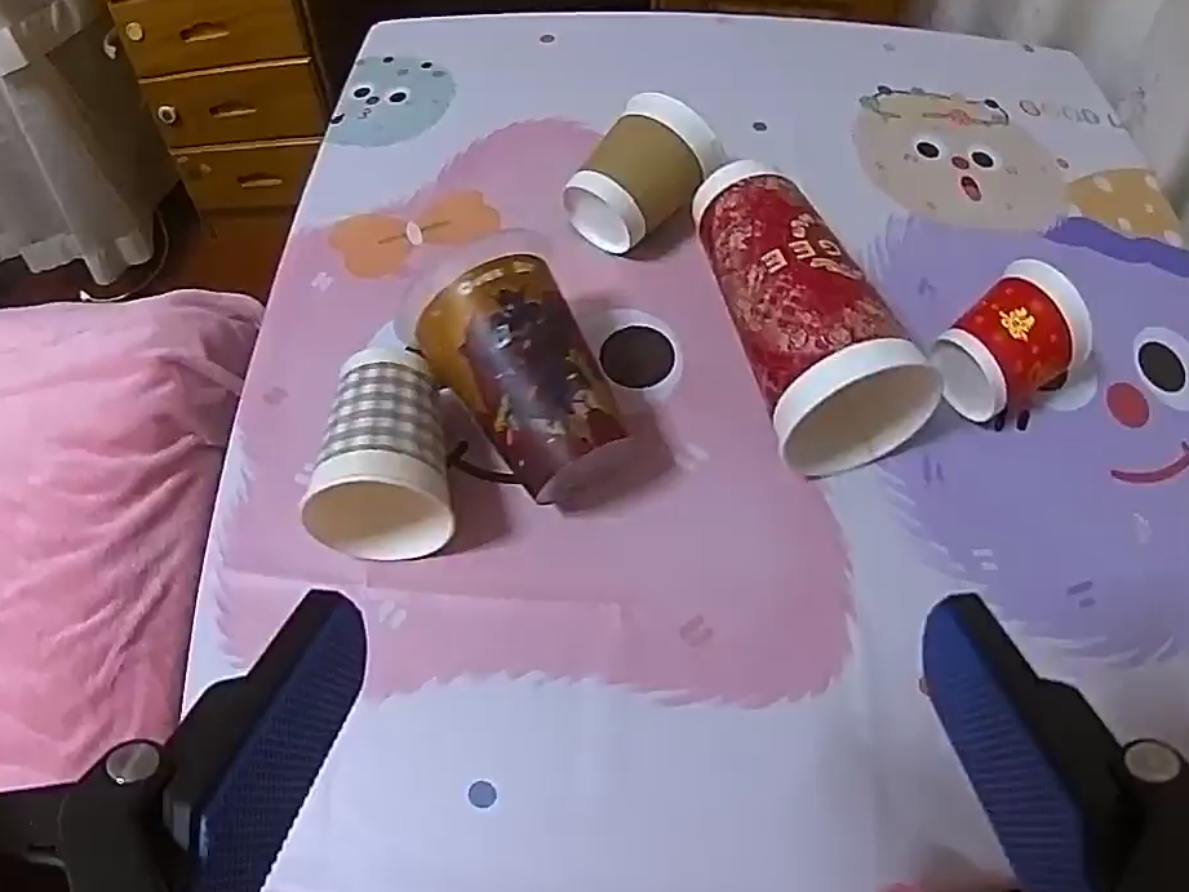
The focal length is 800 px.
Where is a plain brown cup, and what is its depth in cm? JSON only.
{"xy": [638, 169], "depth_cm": 46.7}
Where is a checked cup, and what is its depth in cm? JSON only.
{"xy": [380, 460], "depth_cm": 34.5}
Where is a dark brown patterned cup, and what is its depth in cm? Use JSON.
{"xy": [528, 376], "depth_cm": 36.9}
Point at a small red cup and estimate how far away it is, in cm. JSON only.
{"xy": [1012, 337], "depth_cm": 40.2}
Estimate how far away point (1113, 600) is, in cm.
37.8
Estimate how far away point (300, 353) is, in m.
0.453
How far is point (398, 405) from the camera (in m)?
0.373
